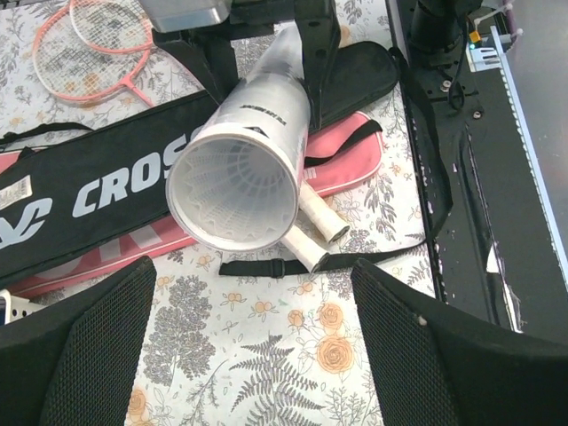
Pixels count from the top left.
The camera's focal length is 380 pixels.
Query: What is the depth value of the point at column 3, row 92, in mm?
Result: 629 mm
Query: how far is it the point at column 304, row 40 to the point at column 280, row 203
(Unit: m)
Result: 0.114 m
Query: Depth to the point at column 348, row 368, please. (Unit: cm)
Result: 41.3 cm
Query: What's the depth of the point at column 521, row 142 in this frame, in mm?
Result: 470 mm
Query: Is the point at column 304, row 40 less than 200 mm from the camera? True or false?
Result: false
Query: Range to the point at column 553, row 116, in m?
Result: 0.478 m
